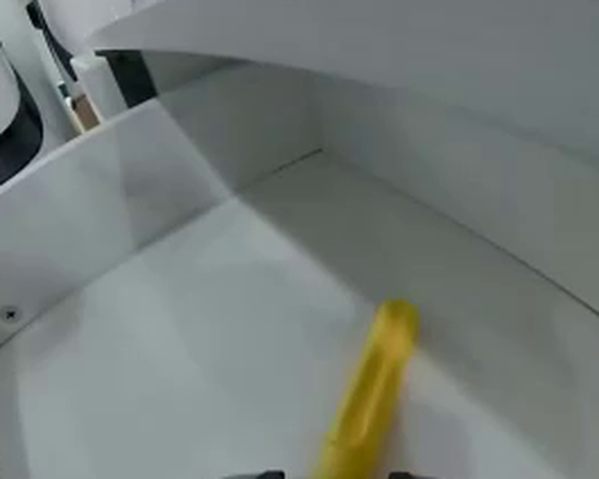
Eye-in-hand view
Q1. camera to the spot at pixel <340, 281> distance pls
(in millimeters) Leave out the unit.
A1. 155

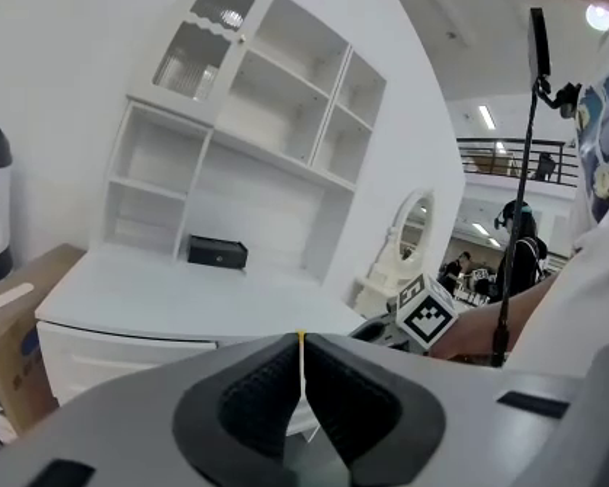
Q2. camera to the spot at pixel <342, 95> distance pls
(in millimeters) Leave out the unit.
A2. 1062

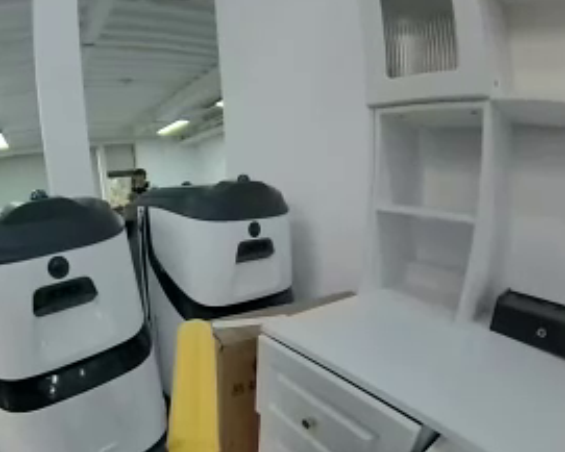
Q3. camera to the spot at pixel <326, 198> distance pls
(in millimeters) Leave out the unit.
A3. 1323

